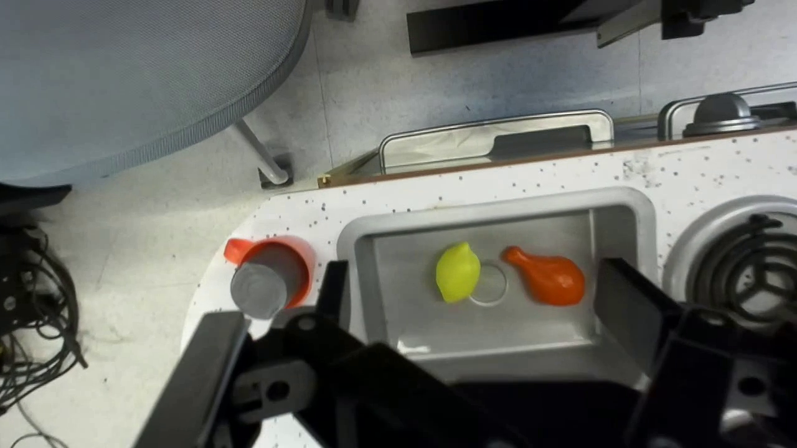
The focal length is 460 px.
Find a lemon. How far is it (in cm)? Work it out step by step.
Location: (457, 271)
Opposite edges: (447, 248), (468, 296)
Size in the image = sqrt((468 - 447)^2 + (296 - 248)^2) = 52 px
Physical size ≈ 4.8 cm
Distance from the camera = focal length * physical size / size in the image = 460 * 4.8 / 52 = 42.5 cm
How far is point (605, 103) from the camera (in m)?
0.852
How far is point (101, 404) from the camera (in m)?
1.072
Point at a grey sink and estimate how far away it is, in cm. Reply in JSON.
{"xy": [485, 333], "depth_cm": 44.2}
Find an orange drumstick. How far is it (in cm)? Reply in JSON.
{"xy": [555, 279], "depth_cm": 39.8}
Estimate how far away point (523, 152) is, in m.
0.454
